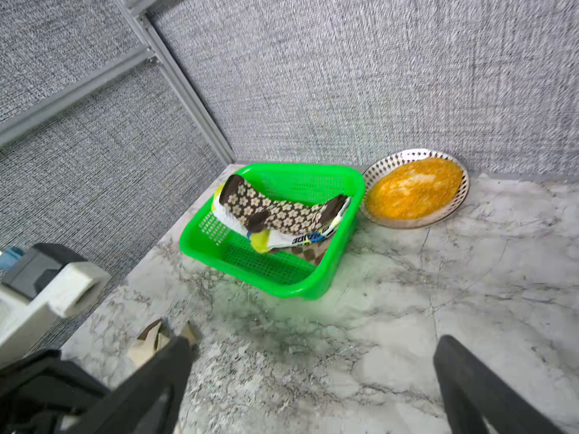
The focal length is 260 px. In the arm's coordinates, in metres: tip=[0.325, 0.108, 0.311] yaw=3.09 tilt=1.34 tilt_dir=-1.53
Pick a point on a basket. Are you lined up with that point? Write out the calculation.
Basket: at (280, 273)
Where the gripper would land if lowered vertically: below the image
Offset right in the image ≈ -0.179 m
Offset up in the image ≈ 0.272 m
Image right, in the arm's axes = (cos(yaw), sin(yaw)) = (cos(3.09), sin(3.09)) = (-0.999, 0.052)
Image up, in the arm's axes = (-sin(yaw), cos(yaw)) = (-0.052, -0.999)
Move = offset right × image right + offset up × image up = -0.179 × (-0.999, 0.052) + 0.272 × (-0.052, -0.999) = (0.165, -0.281) m
Goal = tip + move = (0.325, 0.108) + (0.165, -0.281) = (0.490, -0.173) m
Distance to move = √(0.165² + (-0.281)²) = 0.326 m
Lined up (within 0.02 m)? 0.326 ≥ 0.02, so no
